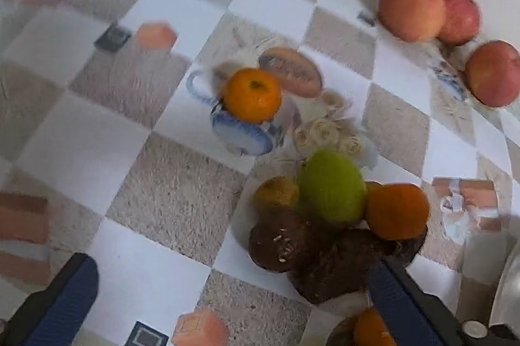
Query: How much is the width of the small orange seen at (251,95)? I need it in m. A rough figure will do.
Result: Approx. 0.04 m.
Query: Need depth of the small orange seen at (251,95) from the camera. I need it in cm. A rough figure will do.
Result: Approx. 21 cm.
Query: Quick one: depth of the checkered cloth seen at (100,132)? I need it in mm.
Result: Approx. 203 mm.
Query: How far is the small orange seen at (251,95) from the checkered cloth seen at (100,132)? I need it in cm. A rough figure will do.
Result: Approx. 10 cm.
